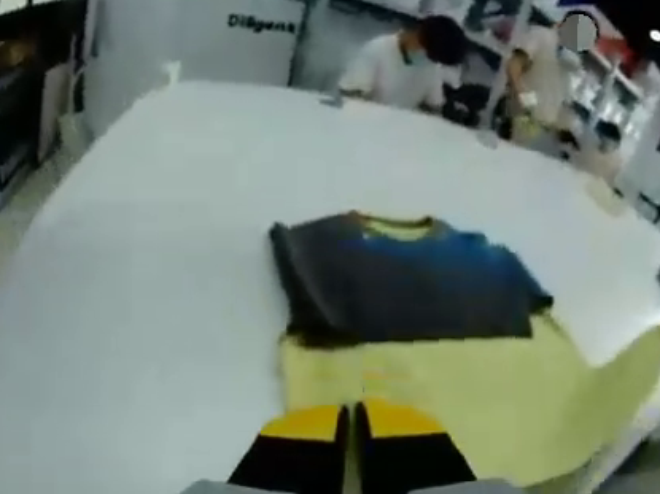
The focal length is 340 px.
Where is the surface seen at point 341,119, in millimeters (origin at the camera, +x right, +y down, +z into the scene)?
(28, -345, 873)

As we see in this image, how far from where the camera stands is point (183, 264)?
325 mm

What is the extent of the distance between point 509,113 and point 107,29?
263.6cm

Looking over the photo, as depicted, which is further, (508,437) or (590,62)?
(590,62)

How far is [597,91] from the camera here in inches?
93.57

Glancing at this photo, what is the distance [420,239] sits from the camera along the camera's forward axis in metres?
0.450

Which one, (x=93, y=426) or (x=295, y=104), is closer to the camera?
(x=93, y=426)

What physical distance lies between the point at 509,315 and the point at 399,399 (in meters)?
0.198

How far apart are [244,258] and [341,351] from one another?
5.82 inches

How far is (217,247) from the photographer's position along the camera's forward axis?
35.7 cm

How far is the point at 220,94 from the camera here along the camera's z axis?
33.71 inches

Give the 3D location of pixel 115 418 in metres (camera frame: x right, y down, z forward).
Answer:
(-0.158, 0.122, 0.185)

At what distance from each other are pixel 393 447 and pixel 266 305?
0.244 m

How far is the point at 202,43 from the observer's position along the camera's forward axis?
2.146 metres

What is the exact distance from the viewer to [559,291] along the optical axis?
0.448m

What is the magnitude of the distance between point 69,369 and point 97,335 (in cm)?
4.2

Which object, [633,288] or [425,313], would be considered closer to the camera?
[425,313]

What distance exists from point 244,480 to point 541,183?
3.884 feet

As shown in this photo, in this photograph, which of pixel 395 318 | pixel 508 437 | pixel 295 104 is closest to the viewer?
pixel 508 437

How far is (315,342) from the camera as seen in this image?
0.926 ft

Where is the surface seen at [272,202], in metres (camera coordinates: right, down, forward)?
(-0.078, -0.061, 0.454)

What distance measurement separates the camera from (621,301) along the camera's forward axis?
1.586 feet

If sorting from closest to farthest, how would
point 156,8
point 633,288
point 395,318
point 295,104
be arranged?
point 395,318, point 633,288, point 295,104, point 156,8
